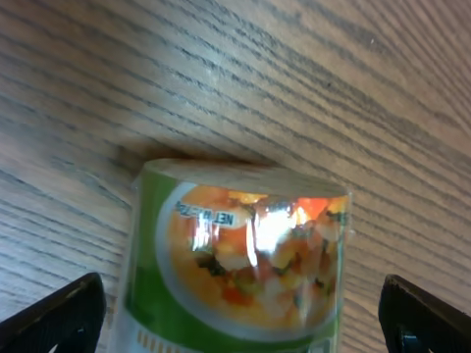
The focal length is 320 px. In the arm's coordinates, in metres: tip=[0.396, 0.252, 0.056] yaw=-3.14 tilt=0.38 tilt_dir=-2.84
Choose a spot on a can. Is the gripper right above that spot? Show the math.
Can: at (231, 285)
Spot straight below the gripper: (239, 291)
Error right in the image ~ -0.004 m
Error up in the image ~ 0.005 m
Image right, in the arm's axes = (cos(yaw), sin(yaw)) = (cos(-3.14), sin(-3.14)) = (-1.000, -0.002)
Image up, in the arm's axes = (-sin(yaw), cos(yaw)) = (0.002, -1.000)
Move = error right * image right + error up * image up = -0.004 * (-1.000, -0.002) + 0.005 * (0.002, -1.000) = (0.004, -0.005) m
Goal = tip + move = (0.396, 0.252) + (0.004, -0.005) = (0.400, 0.247) m
Length of the move = sqrt(0.004**2 + (-0.005)**2) = 0.006 m
Lined up (within 0.02 m)? 0.006 < 0.02, so yes
